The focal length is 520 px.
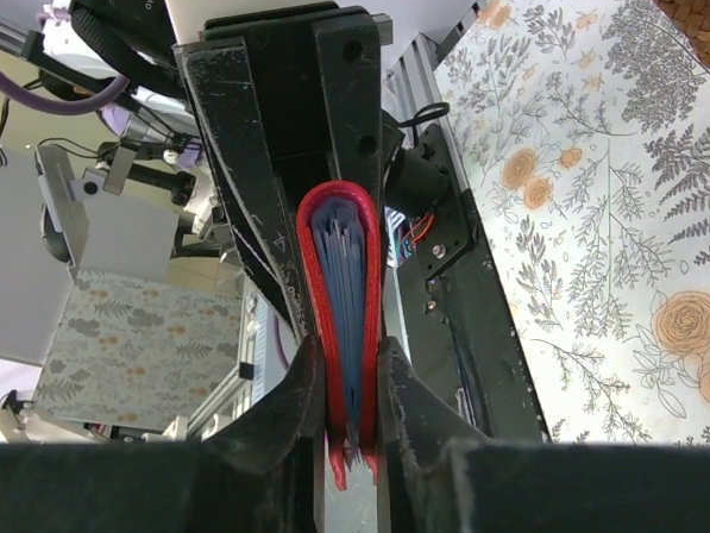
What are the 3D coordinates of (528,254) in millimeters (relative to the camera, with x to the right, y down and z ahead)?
(145, -10, 428)

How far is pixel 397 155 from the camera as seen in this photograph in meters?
0.51

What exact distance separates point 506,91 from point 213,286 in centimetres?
222.7

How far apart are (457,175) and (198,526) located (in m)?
0.54

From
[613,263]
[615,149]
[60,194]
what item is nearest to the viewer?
[613,263]

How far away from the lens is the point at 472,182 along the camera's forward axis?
1.719 feet

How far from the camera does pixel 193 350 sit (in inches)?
91.30

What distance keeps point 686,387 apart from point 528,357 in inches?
4.60

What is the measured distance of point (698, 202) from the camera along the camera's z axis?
1.047 feet

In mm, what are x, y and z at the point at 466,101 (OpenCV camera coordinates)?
(126, -185, 582)

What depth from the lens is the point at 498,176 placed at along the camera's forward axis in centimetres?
49.3

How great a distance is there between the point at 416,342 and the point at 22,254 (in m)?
2.25

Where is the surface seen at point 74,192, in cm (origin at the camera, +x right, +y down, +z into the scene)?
(-49.1, -13.0, 89.8)

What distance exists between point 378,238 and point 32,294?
2.40 metres

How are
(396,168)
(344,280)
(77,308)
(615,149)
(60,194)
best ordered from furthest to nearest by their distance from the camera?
(77,308) > (60,194) > (396,168) > (615,149) > (344,280)

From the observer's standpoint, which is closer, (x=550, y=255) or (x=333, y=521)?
(x=550, y=255)

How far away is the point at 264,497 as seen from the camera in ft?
0.16

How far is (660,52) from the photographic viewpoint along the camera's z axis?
1.251ft

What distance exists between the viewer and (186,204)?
1.48 m

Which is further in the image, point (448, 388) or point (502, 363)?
point (448, 388)

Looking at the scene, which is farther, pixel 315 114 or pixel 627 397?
pixel 627 397

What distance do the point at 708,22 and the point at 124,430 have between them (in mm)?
2178

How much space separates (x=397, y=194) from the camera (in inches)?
20.82
